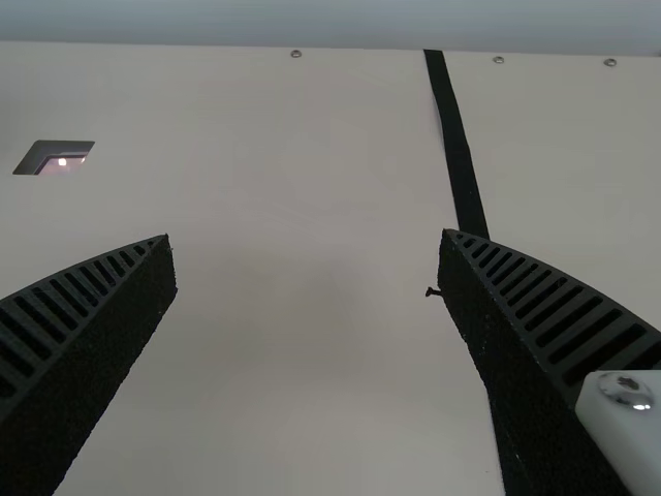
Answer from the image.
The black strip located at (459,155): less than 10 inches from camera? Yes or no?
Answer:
no
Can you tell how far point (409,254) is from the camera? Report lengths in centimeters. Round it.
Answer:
33
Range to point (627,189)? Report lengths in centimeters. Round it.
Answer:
37
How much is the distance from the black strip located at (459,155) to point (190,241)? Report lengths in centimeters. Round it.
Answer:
27
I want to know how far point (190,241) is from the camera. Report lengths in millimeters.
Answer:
336
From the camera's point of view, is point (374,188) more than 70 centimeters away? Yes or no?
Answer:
no
